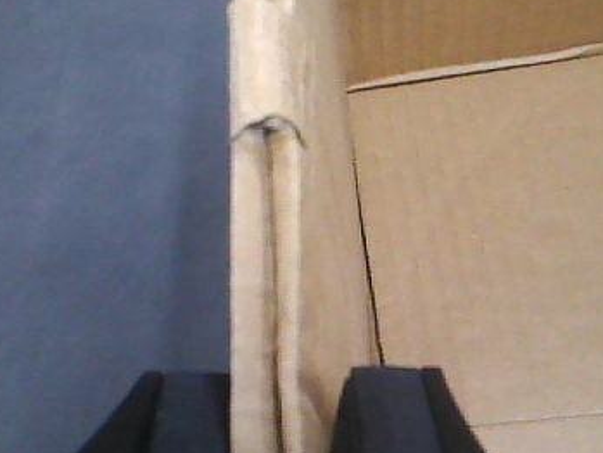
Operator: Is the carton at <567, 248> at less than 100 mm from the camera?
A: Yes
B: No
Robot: B: No
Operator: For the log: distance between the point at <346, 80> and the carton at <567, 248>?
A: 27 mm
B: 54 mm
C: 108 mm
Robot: C: 108 mm
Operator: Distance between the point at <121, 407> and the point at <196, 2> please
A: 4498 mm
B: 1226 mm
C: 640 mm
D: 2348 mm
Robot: C: 640 mm
